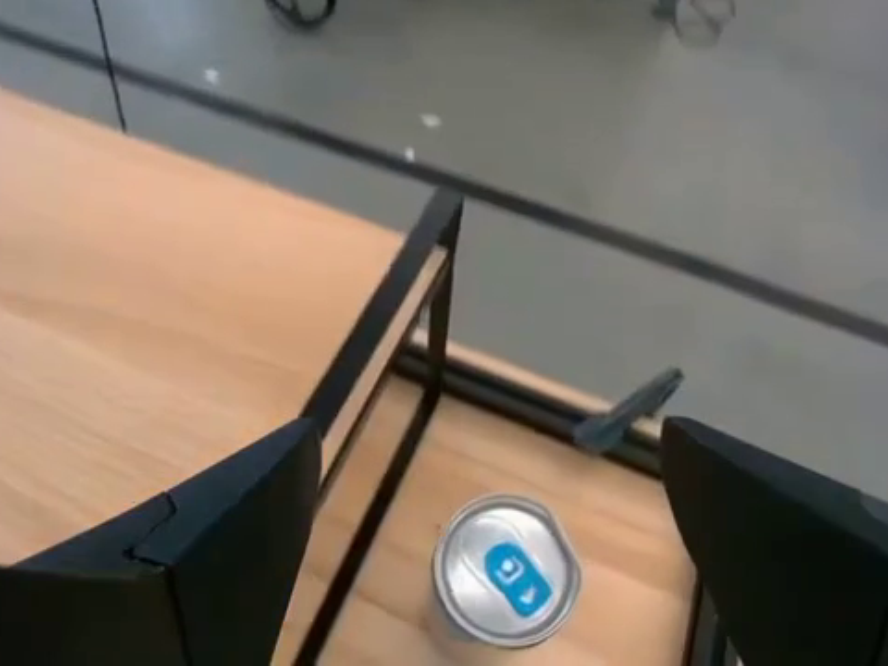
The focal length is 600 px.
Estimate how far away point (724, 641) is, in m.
0.32
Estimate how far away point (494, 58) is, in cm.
205.6
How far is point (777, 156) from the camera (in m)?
1.86
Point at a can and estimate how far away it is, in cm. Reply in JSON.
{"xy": [505, 557], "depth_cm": 21.5}
